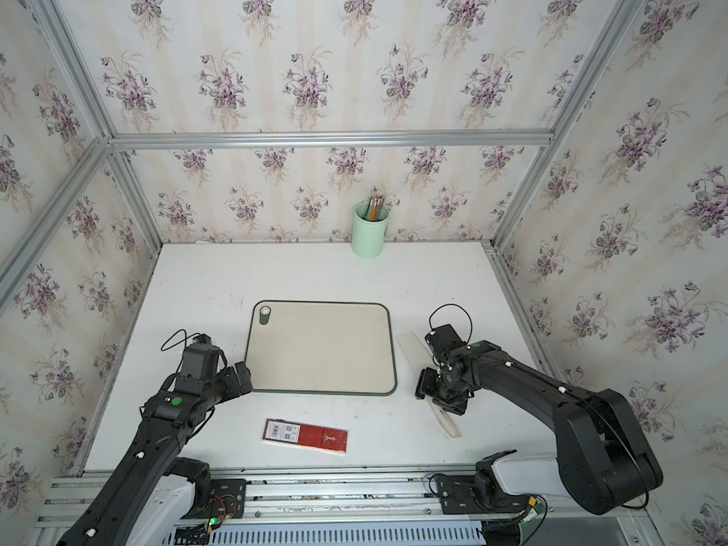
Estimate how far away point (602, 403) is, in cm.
45.7
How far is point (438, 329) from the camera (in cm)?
74.8
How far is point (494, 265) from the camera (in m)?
1.199
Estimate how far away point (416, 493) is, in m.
0.763
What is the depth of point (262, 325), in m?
1.019
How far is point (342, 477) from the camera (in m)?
0.788
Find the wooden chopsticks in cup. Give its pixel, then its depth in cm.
(375, 203), 110.6 cm
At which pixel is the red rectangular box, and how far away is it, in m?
(322, 437), 0.812 m
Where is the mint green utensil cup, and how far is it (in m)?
(368, 236), 1.140 m
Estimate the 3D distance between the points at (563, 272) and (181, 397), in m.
1.013
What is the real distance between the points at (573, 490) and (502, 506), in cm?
28.6
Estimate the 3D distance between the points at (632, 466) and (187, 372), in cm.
63.2
